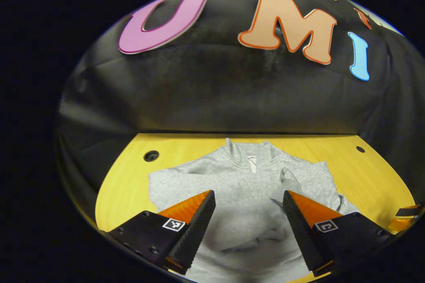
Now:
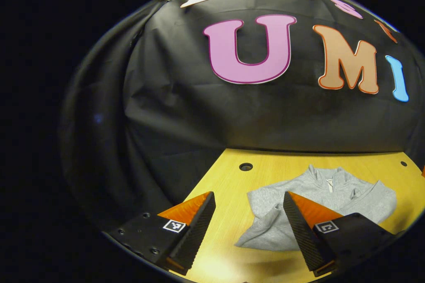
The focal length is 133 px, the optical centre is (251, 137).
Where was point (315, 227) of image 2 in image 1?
on the gripper
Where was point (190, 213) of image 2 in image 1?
on the gripper
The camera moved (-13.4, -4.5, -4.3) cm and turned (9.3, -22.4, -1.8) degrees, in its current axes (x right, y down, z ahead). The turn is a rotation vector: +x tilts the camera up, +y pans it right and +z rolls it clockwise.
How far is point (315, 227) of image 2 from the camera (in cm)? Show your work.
Match in image 1: it moves with the camera, so can't triangulate
Depth ≈ 6.5 cm
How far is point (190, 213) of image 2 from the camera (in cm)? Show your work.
Match in image 1: it moves with the camera, so can't triangulate
Depth ≈ 8.8 cm
